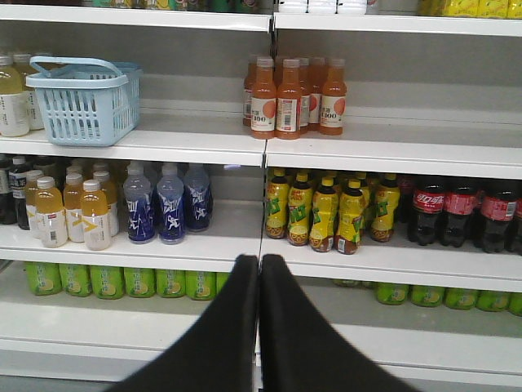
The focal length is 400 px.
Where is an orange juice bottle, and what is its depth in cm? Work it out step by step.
Pixel: (334, 89)
Edge pixels: (330, 135), (336, 59)
Size in the image = √((336 - 330)² + (135 - 59)²) = 76 px
Real size ≈ 18.6 cm
Depth = focal length · real size / size in the image = 400 · 18.6 / 76 = 97.9 cm
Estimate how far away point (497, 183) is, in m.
1.036
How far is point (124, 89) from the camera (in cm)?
93.4
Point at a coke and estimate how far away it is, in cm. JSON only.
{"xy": [428, 195], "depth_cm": 105.7}
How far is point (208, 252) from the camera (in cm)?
105.4
